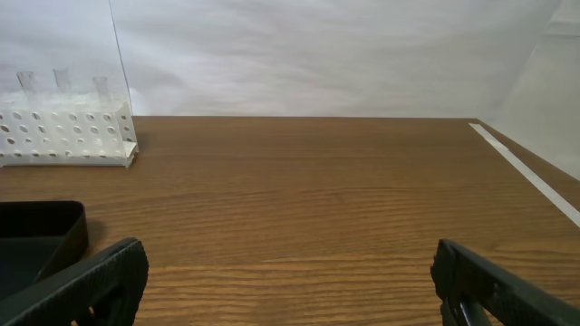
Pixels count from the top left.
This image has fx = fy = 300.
> What is the remaining forward travel for the fingers to reach the black tray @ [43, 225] (inches)? Reply in plain English.
About 5.3 inches.
> Operator question: is the black tray on the right of the gripper? Write 1 for yes and 0 for no.
0
